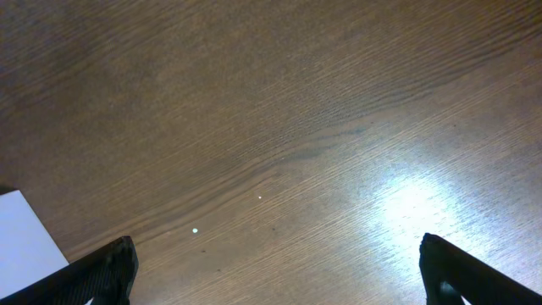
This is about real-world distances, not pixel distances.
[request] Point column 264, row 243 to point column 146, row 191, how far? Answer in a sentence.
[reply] The distance of point column 264, row 243 from point column 146, row 191 is about 13.1 centimeters.
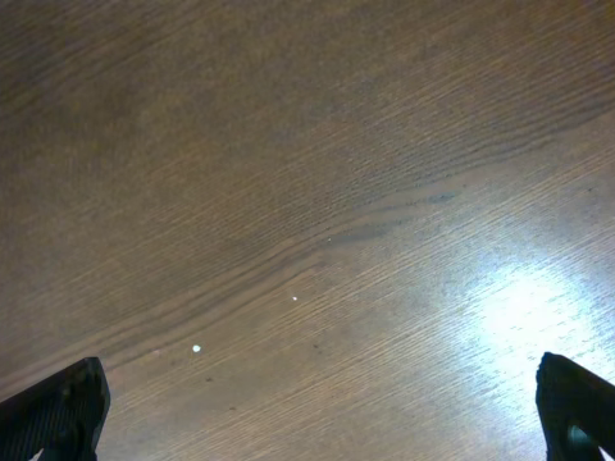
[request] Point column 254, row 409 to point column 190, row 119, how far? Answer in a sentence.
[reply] The distance of point column 254, row 409 from point column 190, row 119 is about 19.9 centimeters.
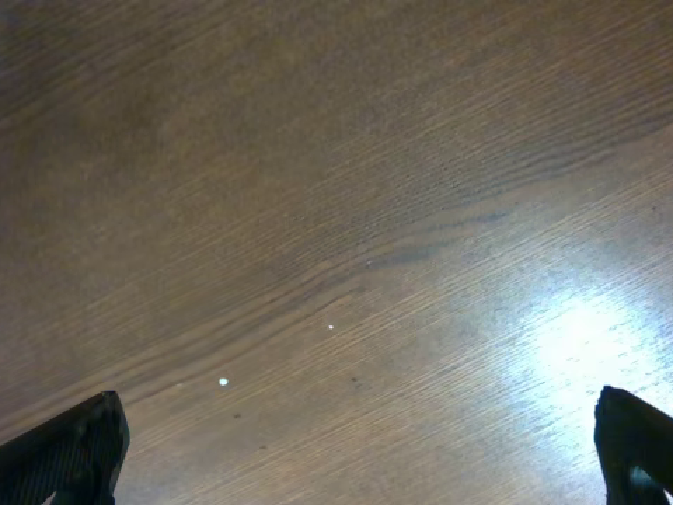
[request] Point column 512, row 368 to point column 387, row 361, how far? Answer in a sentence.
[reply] The distance of point column 512, row 368 from point column 387, row 361 is about 8.1 centimeters.
